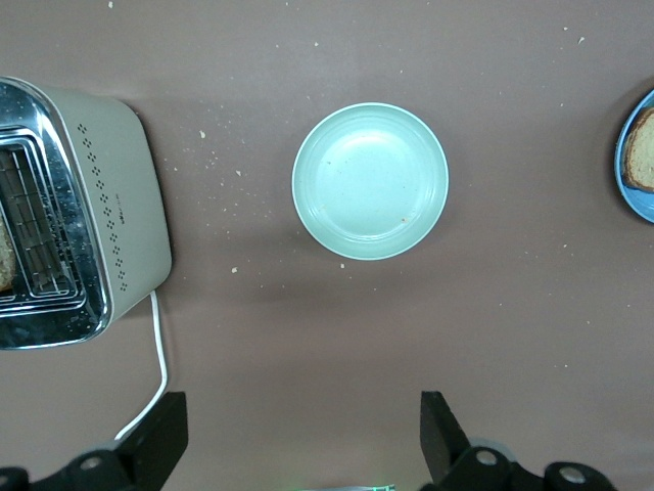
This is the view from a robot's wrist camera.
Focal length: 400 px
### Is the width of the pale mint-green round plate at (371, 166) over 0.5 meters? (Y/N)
N

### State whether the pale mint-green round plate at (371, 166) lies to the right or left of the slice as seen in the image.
Left

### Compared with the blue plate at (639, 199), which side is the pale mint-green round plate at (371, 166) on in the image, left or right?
Left

